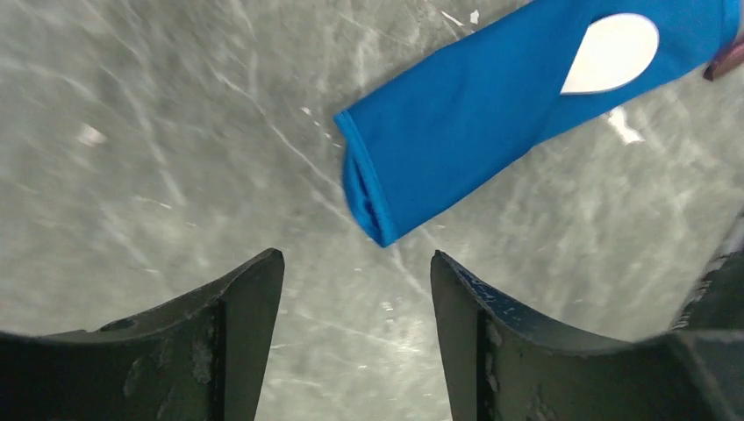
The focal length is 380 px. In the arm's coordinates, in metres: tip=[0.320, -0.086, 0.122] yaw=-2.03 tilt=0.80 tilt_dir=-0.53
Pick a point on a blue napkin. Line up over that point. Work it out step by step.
Blue napkin: pixel (450, 122)
Spot straight below the gripper: (351, 224)
Gap right in the picture ≈ 0.060 m
Gap up in the picture ≈ 0.066 m
Picture right, in the arm's axes = (cos(yaw), sin(yaw)) = (cos(-2.03), sin(-2.03)) = (-0.443, -0.896)
Picture up, in the arm's axes = (-sin(yaw), cos(yaw)) = (0.896, -0.443)
Move = gap right · picture right + gap up · picture up = 0.060 · (-0.443, -0.896) + 0.066 · (0.896, -0.443) = (0.033, -0.083) m
New position = tip + move = (0.320, -0.086) + (0.033, -0.083) = (0.353, -0.169) m
Distance to move = √(0.033² + (-0.083)²) = 0.089 m
Lined up before the move (within 0.02 m)? 0.089 ≥ 0.02, so no
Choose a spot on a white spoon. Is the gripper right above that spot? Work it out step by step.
White spoon: pixel (618, 47)
Spot straight below the gripper: (351, 224)
Gap right in the picture ≈ 0.167 m
Gap up in the picture ≈ 0.115 m
Picture right, in the arm's axes = (cos(yaw), sin(yaw)) = (cos(-2.03), sin(-2.03)) = (-0.443, -0.896)
Picture up, in the arm's axes = (-sin(yaw), cos(yaw)) = (0.896, -0.443)
Move = gap right · picture right + gap up · picture up = 0.167 · (-0.443, -0.896) + 0.115 · (0.896, -0.443) = (0.029, -0.201) m
New position = tip + move = (0.320, -0.086) + (0.029, -0.201) = (0.349, -0.287) m
Distance to move = √(0.029² + (-0.201)²) = 0.203 m
Lined up (within 0.02 m)? 0.203 ≥ 0.02, so no
